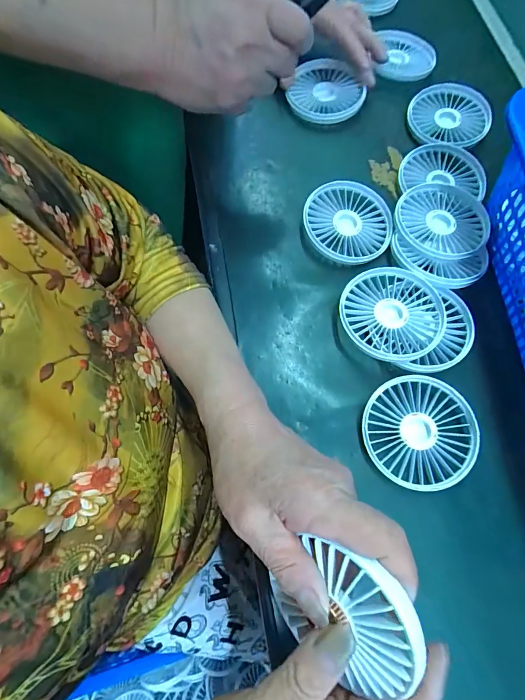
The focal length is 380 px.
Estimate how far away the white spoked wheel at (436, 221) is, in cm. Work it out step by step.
Opposite edges: (394, 221), (490, 221)
Actual size ≈ 9.5 cm
Size in the image = 490 − 394 = 96 px
Distance = focal length × actual size / size in the image = 380 × 9.5 / 96 = 37.6 cm
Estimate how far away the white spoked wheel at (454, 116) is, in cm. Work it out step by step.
Opposite edges: (406, 115), (492, 115)
Actual size ≈ 9.8 cm
Size in the image = 492 − 406 = 86 px
Distance = focal length × actual size / size in the image = 380 × 9.8 / 86 = 43.3 cm
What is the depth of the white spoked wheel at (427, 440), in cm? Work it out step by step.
Opposite edges: (361, 433), (480, 433)
Actual size ≈ 9.7 cm
Size in the image = 480 − 361 = 119 px
Distance = focal length × actual size / size in the image = 380 × 9.7 / 119 = 31.0 cm
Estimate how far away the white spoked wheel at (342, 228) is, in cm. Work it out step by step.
Opposite edges: (302, 223), (393, 223)
Actual size ≈ 9.0 cm
Size in the image = 393 − 302 = 91 px
Distance = focal length × actual size / size in the image = 380 × 9.0 / 91 = 37.6 cm
